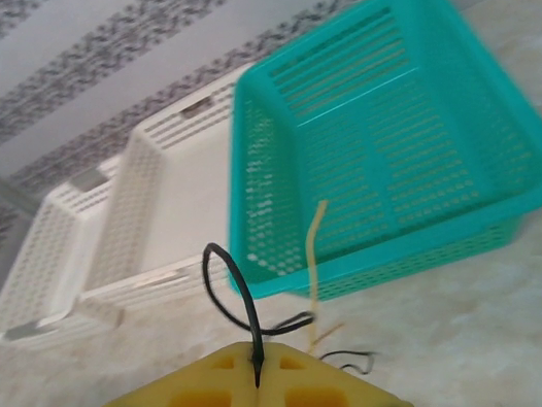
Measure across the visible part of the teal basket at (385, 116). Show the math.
Real span ≈ 26.3 cm
Opposite edges: (230, 239), (509, 80)
Span in pixels = √((509 − 230)² + (239 − 80)²) = 321 px
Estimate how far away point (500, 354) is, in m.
0.30
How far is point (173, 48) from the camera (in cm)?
62.5
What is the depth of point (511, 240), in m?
0.34
